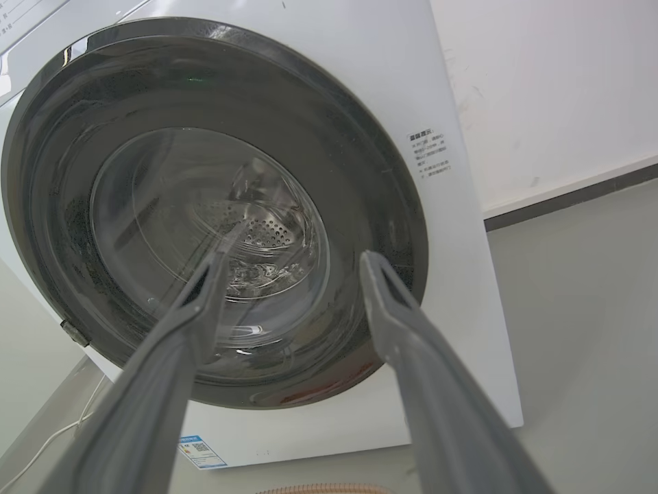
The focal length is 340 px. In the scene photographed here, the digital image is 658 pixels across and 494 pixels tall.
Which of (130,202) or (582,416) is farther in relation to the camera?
(582,416)

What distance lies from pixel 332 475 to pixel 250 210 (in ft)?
1.660

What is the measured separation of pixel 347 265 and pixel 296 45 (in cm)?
22.1

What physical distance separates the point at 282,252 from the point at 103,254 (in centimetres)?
23.5

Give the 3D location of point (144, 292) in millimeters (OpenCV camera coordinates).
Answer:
(-262, 65, 454)

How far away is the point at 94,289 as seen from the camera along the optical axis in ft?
1.372

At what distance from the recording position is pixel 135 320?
45.0 centimetres

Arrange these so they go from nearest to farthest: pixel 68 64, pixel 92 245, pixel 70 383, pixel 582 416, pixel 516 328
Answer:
pixel 68 64 < pixel 92 245 < pixel 582 416 < pixel 516 328 < pixel 70 383

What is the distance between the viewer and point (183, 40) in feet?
0.863

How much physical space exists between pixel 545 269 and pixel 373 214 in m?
0.697

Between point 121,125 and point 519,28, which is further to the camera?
point 519,28

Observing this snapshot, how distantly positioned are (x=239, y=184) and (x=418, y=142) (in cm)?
20.5

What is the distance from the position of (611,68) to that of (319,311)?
35.67 inches

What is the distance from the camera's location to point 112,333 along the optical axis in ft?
1.458

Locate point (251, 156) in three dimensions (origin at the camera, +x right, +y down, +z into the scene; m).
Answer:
(-0.085, -0.099, 0.360)

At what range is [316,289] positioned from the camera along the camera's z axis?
0.427m

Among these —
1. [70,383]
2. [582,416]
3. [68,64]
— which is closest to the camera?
[68,64]

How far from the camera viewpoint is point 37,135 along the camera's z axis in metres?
0.312

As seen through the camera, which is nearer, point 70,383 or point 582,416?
point 582,416

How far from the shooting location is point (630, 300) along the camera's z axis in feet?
2.279

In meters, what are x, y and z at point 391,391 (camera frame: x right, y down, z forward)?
(0.091, 0.213, 0.515)

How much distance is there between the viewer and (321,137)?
0.963 feet

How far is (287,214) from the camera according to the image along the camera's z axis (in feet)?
1.364
